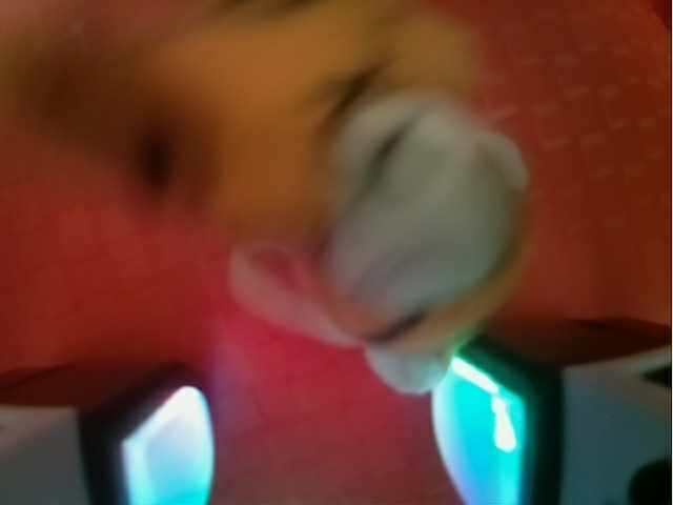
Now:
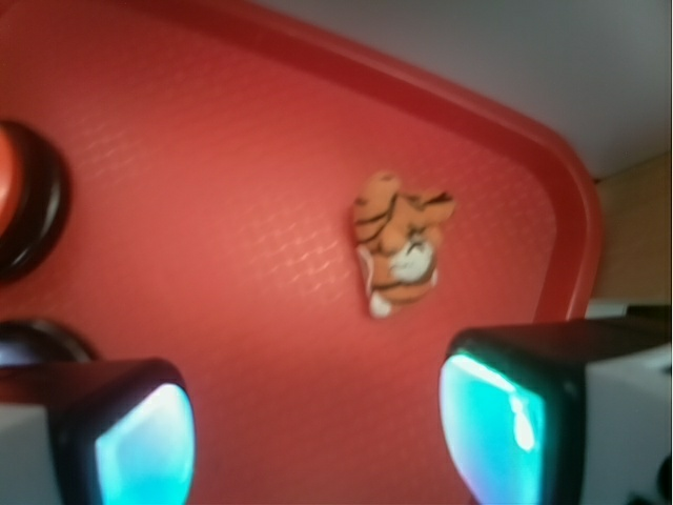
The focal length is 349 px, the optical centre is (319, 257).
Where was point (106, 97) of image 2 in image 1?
out of view
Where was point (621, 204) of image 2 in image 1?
out of view
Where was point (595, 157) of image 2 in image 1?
out of view
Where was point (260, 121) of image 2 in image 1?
out of view
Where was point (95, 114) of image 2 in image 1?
out of view
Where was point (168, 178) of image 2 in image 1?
out of view
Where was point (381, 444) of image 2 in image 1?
out of view
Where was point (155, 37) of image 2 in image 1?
out of view
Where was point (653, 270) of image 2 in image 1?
out of view
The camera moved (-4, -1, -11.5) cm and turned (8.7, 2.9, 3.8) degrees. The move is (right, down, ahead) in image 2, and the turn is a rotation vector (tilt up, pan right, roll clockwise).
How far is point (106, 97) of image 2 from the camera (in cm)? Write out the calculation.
Same point in image 1: out of view, so can't triangulate
Estimated depth ≈ 17.9 cm
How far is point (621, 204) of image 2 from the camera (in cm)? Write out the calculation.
Same point in image 1: out of view, so can't triangulate
Estimated depth ≈ 18.5 cm
